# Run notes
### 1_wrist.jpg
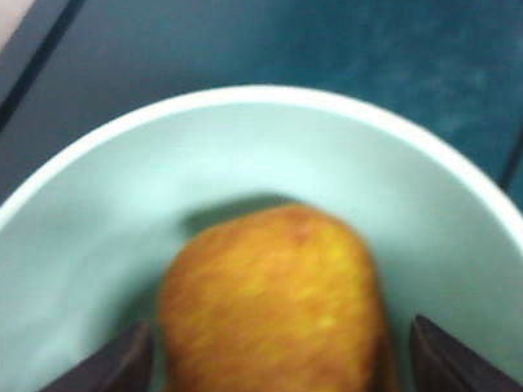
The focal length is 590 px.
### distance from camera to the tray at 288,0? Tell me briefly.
0.19m.

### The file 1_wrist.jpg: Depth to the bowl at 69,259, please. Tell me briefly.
0.14m from the camera.

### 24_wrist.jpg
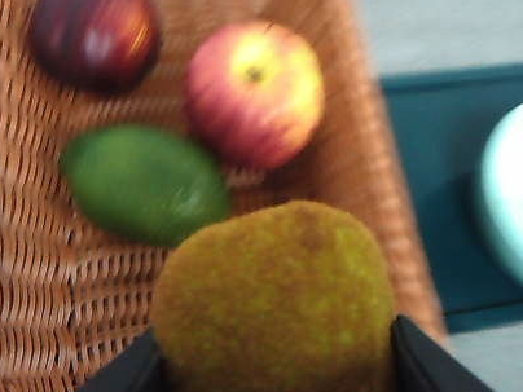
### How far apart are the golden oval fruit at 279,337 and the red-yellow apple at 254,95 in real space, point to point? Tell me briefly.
About 0.19m.

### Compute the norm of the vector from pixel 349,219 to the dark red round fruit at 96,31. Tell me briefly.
About 0.22m apart.

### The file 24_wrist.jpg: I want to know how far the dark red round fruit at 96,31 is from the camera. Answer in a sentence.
The camera is 0.29m from the dark red round fruit at 96,31.

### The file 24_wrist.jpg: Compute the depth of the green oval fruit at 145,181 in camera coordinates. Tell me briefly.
Estimated at 0.27m.

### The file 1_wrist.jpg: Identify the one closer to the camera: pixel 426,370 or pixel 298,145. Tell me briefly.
It's pixel 426,370.

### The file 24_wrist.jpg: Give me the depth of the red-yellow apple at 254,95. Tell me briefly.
I'd estimate 0.27m.

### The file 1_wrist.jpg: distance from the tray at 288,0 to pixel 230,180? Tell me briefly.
Best guess: 0.07m.

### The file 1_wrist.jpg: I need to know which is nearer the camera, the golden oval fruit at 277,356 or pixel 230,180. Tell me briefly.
It's the golden oval fruit at 277,356.

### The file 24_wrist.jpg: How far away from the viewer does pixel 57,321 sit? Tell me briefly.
Roughly 0.28m.

